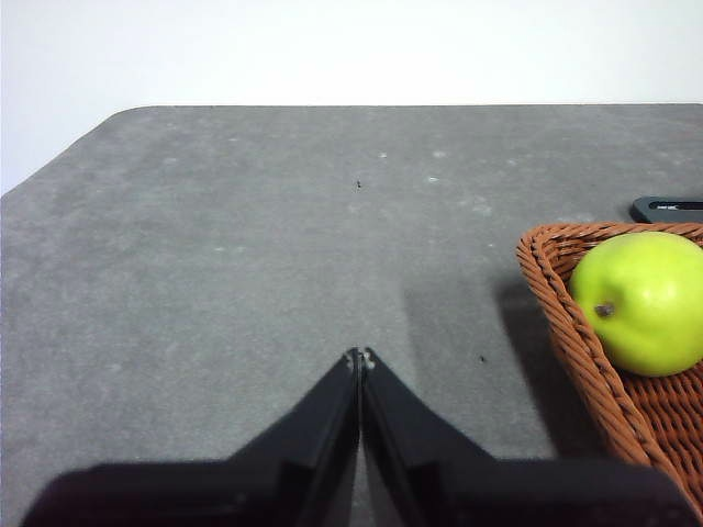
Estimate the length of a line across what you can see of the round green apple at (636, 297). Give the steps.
Actual span ~ 6.9 cm
Opposite edges: (636, 233), (636, 372)
Apparent span = 372 - 233 = 139 px
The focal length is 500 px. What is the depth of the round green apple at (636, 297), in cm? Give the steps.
Distance from the camera = focal length * actual span / apparent span = 500 * 6.9 / 139 = 24.8 cm
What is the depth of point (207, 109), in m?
0.716
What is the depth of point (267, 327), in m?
0.320
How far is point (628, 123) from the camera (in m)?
0.669
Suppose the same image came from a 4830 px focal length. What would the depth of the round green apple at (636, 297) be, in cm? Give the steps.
Distance from the camera = focal length * actual span / apparent span = 4830 * 6.9 / 139 = 239.8 cm
